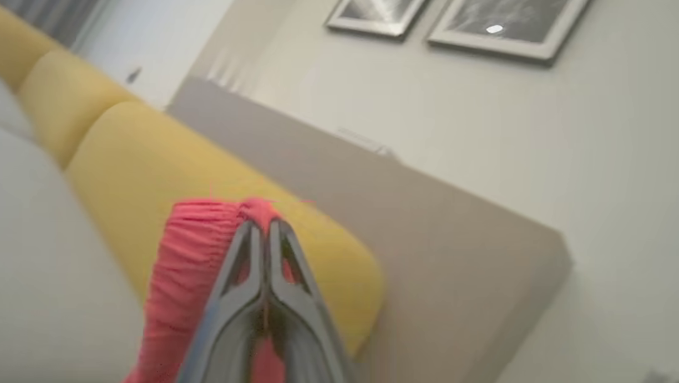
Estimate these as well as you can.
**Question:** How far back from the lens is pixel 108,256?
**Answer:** 79.9 cm

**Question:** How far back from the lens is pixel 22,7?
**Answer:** 254.7 cm

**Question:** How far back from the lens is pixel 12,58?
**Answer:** 194.0 cm

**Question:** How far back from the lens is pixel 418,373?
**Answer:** 81.4 cm

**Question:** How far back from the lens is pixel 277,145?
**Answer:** 125.6 cm

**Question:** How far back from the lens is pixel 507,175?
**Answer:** 117.3 cm

